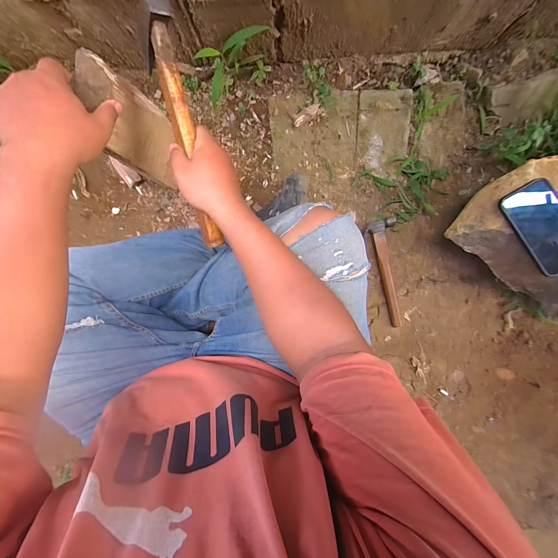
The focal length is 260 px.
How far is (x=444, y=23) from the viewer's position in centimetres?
51.3

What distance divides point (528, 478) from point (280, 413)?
3.000 ft

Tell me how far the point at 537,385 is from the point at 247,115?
3.267ft

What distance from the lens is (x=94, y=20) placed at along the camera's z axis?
1.550 feet

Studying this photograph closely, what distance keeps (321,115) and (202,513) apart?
2.365 feet

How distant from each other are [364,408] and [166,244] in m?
0.478

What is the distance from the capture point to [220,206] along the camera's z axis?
351 millimetres

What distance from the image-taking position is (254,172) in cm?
64.4

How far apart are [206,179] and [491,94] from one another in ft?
2.214

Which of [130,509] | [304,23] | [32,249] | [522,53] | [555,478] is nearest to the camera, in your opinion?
[130,509]

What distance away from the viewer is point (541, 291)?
0.566 meters

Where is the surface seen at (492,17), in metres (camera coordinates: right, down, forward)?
(0.412, -0.503, 0.503)

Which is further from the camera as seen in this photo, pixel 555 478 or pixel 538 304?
pixel 555 478

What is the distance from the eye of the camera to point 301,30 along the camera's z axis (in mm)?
515

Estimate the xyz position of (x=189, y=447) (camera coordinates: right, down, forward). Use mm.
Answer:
(-93, 177, 273)

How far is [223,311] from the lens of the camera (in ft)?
1.728

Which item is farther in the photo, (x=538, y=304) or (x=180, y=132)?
(x=538, y=304)

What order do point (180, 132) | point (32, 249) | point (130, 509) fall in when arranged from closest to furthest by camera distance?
point (130, 509) < point (32, 249) < point (180, 132)

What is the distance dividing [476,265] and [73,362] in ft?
2.819

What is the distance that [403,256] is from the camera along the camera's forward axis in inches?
25.75

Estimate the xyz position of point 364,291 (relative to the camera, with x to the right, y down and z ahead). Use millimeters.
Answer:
(140, 20, 430)

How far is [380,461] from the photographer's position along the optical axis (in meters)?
0.206

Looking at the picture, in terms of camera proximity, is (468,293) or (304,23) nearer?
(304,23)
